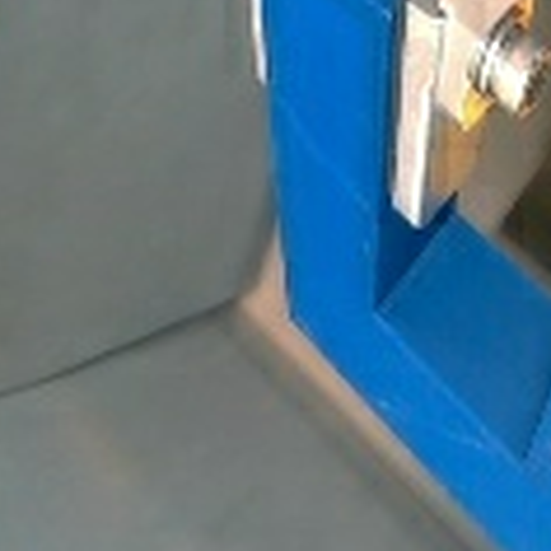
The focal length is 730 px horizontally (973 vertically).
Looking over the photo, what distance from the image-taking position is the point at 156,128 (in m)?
0.47

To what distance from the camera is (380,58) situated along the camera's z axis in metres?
0.12

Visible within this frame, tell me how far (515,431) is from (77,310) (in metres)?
0.41

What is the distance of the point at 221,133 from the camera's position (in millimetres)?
476

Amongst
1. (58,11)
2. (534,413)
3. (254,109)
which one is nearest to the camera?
(534,413)

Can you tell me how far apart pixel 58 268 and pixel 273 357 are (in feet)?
0.50

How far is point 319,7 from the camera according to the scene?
0.12 metres

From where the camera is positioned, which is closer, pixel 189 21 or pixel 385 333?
pixel 385 333

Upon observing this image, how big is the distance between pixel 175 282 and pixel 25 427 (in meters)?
0.13

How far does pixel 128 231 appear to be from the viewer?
494mm

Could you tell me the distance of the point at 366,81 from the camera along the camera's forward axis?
0.12 metres

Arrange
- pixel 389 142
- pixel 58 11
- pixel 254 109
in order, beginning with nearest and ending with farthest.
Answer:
pixel 389 142, pixel 58 11, pixel 254 109

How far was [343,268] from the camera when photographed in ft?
0.52

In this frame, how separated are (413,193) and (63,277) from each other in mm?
408

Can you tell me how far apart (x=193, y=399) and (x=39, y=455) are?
0.355 ft

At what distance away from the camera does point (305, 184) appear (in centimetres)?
15.3

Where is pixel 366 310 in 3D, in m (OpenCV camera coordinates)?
(0.021, 0.006, 0.162)

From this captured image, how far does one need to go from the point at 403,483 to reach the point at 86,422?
21.9cm

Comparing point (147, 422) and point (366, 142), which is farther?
point (147, 422)

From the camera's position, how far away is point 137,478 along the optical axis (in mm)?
490

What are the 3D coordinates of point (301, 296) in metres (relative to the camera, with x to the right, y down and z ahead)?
(0.007, 0.004, 0.181)

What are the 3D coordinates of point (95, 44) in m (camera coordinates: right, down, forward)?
(-0.109, -0.106, 0.449)
